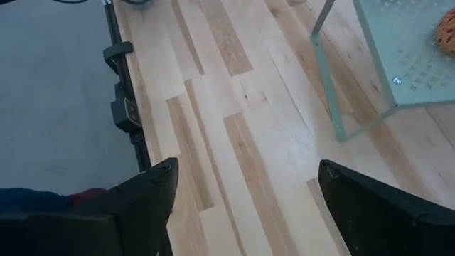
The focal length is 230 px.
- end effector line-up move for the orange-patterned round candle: 22.2 cm to the right; 6.7 cm up
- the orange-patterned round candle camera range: 24.6 cm
